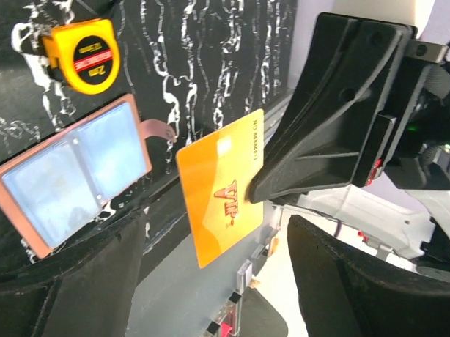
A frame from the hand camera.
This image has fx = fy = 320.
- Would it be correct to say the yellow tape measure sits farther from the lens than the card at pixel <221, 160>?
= yes
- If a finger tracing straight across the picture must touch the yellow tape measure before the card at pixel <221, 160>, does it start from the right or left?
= left
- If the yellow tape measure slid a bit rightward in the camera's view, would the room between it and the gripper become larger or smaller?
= smaller
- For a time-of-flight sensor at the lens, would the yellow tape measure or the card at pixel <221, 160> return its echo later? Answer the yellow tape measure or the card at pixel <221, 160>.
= the yellow tape measure
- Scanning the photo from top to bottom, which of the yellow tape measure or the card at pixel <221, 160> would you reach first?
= the yellow tape measure
